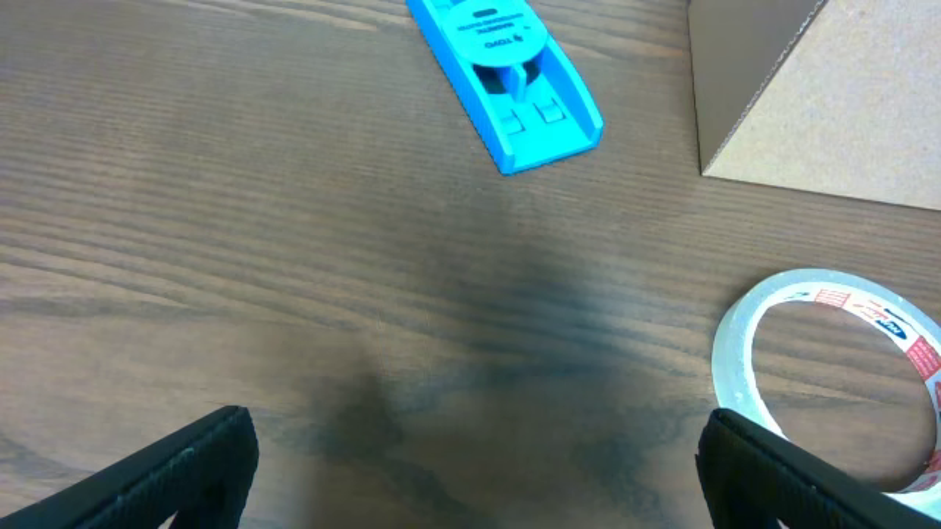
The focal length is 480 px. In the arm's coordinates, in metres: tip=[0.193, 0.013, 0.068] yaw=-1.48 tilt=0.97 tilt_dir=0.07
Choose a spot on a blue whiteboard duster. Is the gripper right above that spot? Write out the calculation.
Blue whiteboard duster: pixel (521, 88)
Going straight down, the gripper lands at: (462, 474)
Error right in the picture ≈ 0.025 m
Error up in the picture ≈ 0.173 m
Picture right, in the arm's axes = (cos(yaw), sin(yaw)) = (cos(-1.48), sin(-1.48)) = (0.091, -0.996)
Picture up, in the arm's axes = (-sin(yaw), cos(yaw)) = (0.996, 0.091)
Move = error right * picture right + error up * picture up = 0.025 * (0.091, -0.996) + 0.173 * (0.996, 0.091) = (0.175, -0.009) m
Goal = tip + move = (0.193, 0.013) + (0.175, -0.009) = (0.368, 0.004) m
Length of the move = sqrt(0.175^2 + (-0.009)^2) = 0.175 m
Lined up (within 0.02 m)? 0.175 >= 0.02, so no
